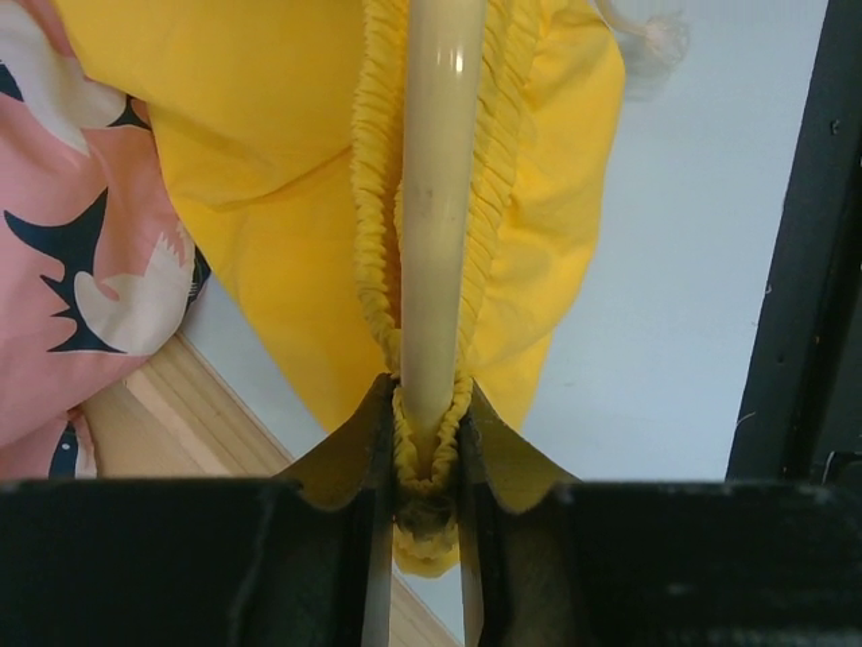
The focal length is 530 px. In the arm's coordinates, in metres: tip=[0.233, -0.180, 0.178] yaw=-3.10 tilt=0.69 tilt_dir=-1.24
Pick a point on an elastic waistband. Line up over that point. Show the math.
Elastic waistband: pixel (380, 202)
Spot straight below the gripper: (498, 295)
Offset right in the image ≈ -0.011 m
Offset up in the image ≈ 0.052 m
Image right, in the arm's axes = (cos(yaw), sin(yaw)) = (cos(-3.10), sin(-3.10)) = (-0.999, -0.042)
Image up, in the arm's axes = (-sin(yaw), cos(yaw)) = (0.042, -0.999)
Move = offset right × image right + offset up × image up = -0.011 × (-0.999, -0.042) + 0.052 × (0.042, -0.999) = (0.013, -0.051) m
Goal = tip + move = (0.233, -0.180) + (0.013, -0.051) = (0.246, -0.231) m
Distance to move = √(0.013² + (-0.051)²) = 0.053 m
Lined up before the move (within 0.02 m)? 0.053 ≥ 0.02, so no
